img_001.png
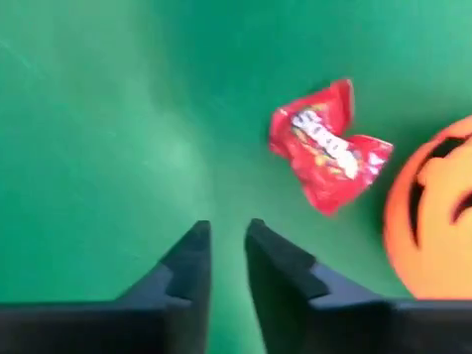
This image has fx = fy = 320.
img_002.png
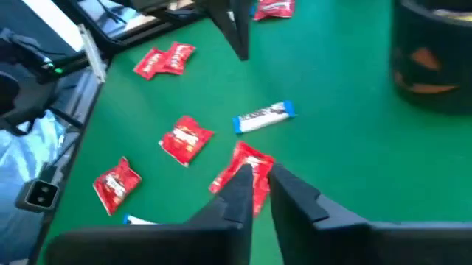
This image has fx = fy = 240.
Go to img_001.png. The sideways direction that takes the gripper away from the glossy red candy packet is left.
